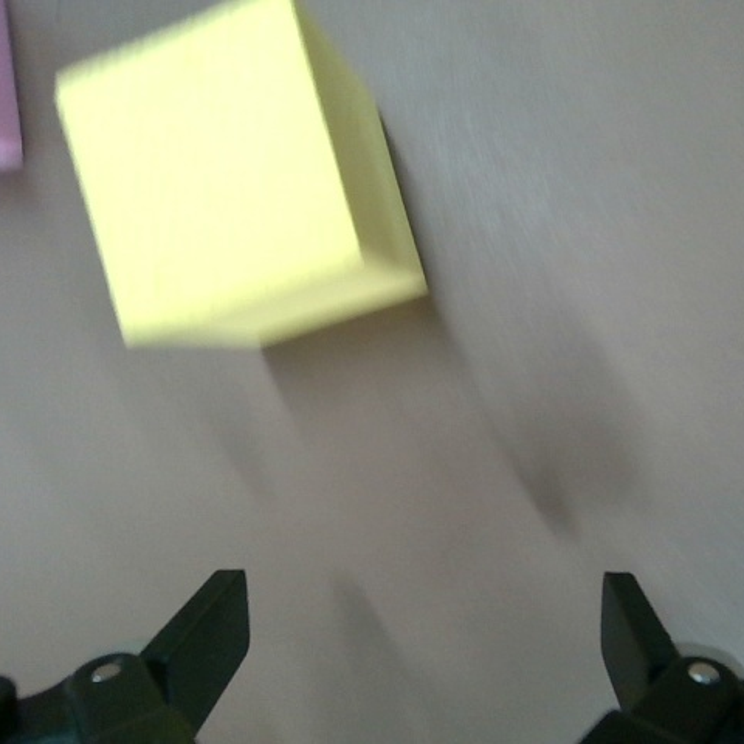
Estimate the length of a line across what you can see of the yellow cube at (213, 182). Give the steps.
Physical size ≈ 8.1 cm
Endpoints: (89, 219), (383, 134)
Apparent size = √((383 - 89)² + (219 - 134)²) = 306 px
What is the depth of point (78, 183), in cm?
20.7
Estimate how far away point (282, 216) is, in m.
0.131
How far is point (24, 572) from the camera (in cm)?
21.8
